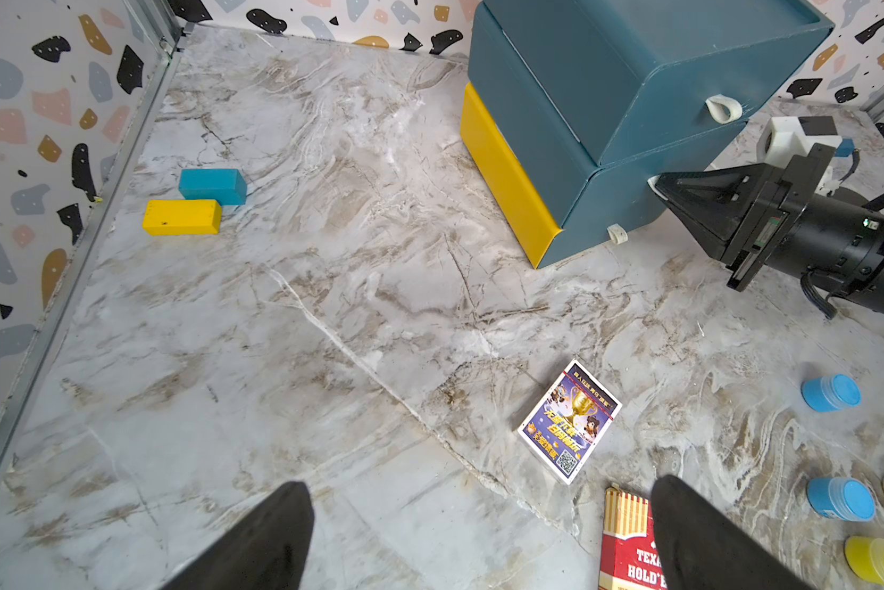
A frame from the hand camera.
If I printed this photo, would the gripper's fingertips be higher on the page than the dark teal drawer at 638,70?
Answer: No.
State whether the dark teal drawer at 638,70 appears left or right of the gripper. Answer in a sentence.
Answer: The lateral correction needed for the dark teal drawer at 638,70 is to the right.
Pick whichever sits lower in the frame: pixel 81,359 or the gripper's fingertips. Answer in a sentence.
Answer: The gripper's fingertips are lower in the frame.
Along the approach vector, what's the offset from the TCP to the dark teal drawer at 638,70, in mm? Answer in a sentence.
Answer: The forward distance from the fingertips along the approach axis to the dark teal drawer at 638,70 is 177 mm.
